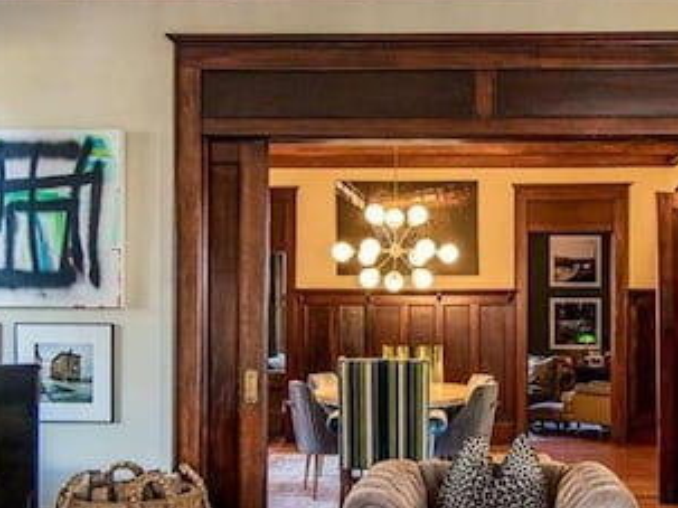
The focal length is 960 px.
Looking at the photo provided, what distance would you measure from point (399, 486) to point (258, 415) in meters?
1.35

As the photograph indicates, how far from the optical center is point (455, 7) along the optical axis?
470 centimetres

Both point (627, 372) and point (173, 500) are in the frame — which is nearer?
point (173, 500)

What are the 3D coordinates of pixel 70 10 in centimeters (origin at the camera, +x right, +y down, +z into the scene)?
(-129, -118, 494)

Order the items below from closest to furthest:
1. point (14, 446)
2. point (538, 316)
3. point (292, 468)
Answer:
1. point (14, 446)
2. point (292, 468)
3. point (538, 316)

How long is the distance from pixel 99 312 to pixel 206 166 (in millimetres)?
881

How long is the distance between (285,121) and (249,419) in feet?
4.84

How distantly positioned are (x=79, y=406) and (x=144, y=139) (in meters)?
1.34

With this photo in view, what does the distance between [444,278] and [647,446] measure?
2613 mm

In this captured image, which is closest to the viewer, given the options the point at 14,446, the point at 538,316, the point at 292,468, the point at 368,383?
the point at 14,446

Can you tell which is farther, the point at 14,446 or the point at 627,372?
the point at 627,372

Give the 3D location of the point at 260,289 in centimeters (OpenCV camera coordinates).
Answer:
(-38, 18, 480)

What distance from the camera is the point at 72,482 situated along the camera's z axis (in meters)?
4.27

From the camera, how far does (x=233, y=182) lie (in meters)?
4.87

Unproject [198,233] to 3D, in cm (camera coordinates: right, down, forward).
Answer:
(-67, -9, 478)

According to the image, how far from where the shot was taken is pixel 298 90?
476 cm

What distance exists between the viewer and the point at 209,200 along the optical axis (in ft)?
15.9

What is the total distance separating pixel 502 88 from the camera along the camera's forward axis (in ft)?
15.2

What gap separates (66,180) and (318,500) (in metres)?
3.03

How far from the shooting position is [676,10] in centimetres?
453

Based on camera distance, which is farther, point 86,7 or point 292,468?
point 292,468

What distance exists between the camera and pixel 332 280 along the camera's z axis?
9.89 meters

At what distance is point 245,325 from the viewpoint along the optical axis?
4.82 metres
